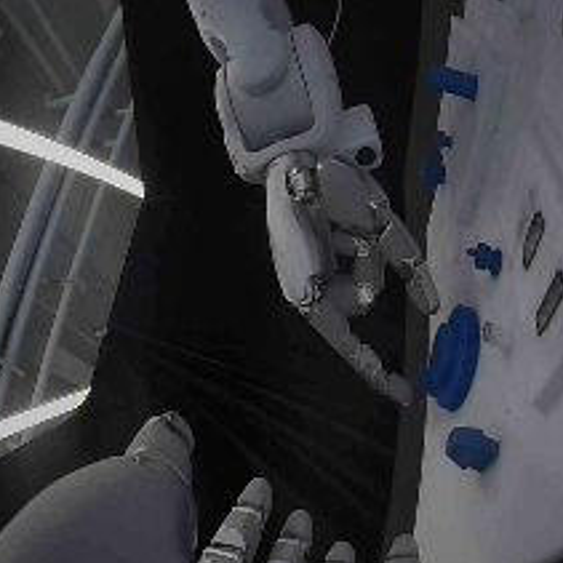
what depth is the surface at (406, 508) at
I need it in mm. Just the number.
264
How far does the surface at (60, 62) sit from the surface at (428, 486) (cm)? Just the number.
350.6
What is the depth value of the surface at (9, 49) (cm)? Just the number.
224.4
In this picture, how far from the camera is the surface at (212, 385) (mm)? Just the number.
1164
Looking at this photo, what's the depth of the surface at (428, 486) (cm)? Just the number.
21.8
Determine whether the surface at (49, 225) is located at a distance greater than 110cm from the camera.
Yes
